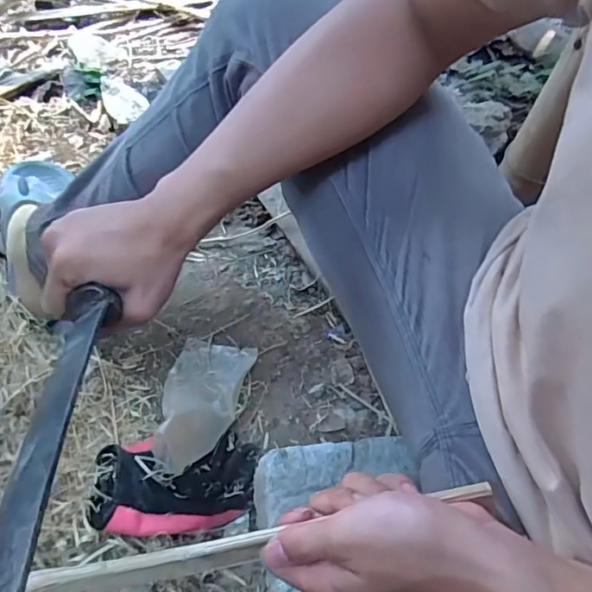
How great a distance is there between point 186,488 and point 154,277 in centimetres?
26.7

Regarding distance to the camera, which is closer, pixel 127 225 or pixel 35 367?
pixel 127 225

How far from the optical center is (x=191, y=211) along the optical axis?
1.261 ft

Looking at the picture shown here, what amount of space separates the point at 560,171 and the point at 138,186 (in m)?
0.427

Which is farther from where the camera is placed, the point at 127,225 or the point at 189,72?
the point at 189,72

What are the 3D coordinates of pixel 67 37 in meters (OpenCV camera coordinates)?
(-0.420, -0.475, 0.991)

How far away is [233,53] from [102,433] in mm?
403

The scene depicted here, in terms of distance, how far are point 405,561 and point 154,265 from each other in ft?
0.800

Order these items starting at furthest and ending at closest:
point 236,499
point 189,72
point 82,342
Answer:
point 236,499 > point 189,72 > point 82,342

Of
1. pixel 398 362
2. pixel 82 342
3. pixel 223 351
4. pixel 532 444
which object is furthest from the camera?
pixel 223 351

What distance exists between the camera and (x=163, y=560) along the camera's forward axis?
0.995 feet

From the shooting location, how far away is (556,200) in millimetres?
258

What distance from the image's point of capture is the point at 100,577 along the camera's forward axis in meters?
0.302

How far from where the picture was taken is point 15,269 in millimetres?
628

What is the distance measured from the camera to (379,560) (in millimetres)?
261

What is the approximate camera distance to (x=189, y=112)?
19.89 inches

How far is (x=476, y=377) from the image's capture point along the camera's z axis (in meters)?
0.351

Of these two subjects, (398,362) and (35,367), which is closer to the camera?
(398,362)

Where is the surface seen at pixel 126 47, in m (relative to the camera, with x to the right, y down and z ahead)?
(-0.316, -0.463, 1.006)

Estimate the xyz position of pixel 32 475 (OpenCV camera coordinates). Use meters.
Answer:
(-0.120, 0.082, 0.246)

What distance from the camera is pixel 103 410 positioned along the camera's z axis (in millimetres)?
597

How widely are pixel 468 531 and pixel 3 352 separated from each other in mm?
510

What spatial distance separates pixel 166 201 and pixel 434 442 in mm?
253
